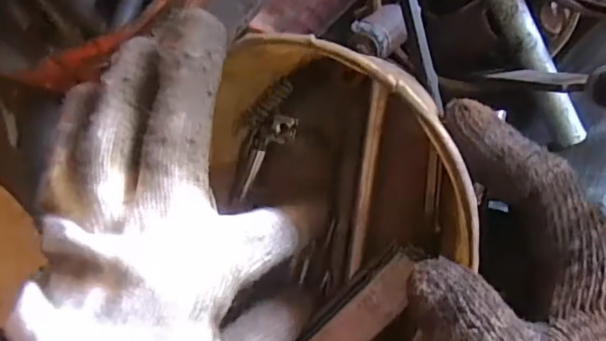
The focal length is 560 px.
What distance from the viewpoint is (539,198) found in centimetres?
22.6

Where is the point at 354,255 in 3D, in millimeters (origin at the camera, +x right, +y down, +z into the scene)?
(27, 42, 280)

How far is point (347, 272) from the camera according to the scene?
0.926 feet

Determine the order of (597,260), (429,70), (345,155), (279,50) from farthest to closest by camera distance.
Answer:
1. (429,70)
2. (345,155)
3. (279,50)
4. (597,260)

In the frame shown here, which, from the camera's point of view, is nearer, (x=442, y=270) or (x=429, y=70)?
(x=442, y=270)

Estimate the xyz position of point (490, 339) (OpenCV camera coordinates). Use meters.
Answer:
(0.069, 0.062, 0.201)

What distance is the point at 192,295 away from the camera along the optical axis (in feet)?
0.720

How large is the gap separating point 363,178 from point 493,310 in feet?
0.303

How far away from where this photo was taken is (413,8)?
348mm

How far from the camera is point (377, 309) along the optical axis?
10.59 inches

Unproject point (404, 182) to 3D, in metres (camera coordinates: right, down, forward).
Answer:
(0.052, 0.006, 0.280)

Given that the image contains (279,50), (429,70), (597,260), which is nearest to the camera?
(597,260)

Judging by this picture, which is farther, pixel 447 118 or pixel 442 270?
pixel 447 118

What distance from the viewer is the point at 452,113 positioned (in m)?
0.252

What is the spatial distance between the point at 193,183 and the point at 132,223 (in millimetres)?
28

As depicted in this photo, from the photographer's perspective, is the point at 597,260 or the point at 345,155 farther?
the point at 345,155

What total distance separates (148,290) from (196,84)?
0.082 metres

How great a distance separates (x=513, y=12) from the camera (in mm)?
400

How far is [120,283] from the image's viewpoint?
22.3 centimetres

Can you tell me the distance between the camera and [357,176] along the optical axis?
274 mm

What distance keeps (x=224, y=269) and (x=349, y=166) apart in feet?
0.264

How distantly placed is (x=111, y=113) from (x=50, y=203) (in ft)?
0.158

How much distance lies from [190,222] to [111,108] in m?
0.059
